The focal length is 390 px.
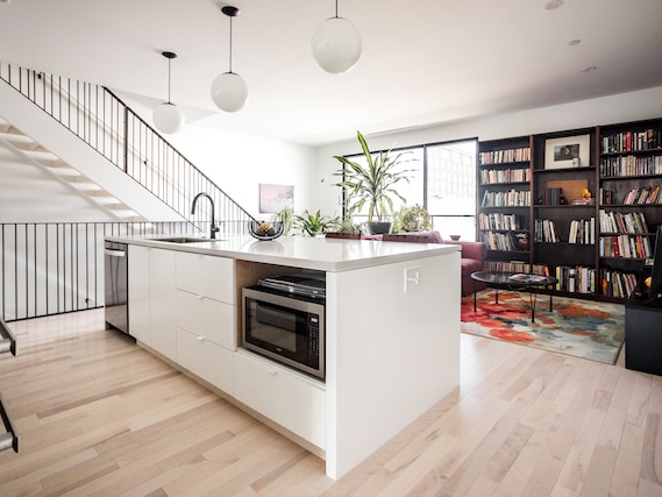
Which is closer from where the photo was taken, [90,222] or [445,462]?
[445,462]

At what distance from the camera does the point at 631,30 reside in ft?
10.8

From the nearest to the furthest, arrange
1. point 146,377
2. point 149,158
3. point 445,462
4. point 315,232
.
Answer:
point 445,462 < point 146,377 < point 149,158 < point 315,232

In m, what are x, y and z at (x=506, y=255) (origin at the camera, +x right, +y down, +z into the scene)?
(2.66, 0.11, 5.88)

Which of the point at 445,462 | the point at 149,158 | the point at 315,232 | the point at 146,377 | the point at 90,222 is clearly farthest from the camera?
the point at 315,232

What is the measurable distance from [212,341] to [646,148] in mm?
5282

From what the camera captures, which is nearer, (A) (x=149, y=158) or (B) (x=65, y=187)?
(B) (x=65, y=187)

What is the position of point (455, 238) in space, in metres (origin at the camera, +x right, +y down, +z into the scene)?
(1.87, -0.16, 5.85)

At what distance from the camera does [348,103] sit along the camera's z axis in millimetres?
5383

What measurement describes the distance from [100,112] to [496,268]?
6197 millimetres

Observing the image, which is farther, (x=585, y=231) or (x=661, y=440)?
(x=585, y=231)

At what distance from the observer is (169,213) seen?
5.06 metres

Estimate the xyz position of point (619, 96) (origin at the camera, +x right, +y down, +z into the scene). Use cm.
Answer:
(368, -194, 496)

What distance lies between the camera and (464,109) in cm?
569

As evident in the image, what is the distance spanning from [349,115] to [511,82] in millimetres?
2371

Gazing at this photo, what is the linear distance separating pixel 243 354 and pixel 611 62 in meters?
4.54

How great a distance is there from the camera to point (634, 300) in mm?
2849

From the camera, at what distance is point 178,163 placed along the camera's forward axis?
21.1ft

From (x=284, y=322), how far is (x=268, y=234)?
1100 millimetres

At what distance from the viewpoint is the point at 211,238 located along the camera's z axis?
3096 millimetres

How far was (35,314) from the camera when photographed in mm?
4366

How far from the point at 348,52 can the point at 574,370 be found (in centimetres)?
250

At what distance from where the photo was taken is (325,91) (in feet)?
16.1
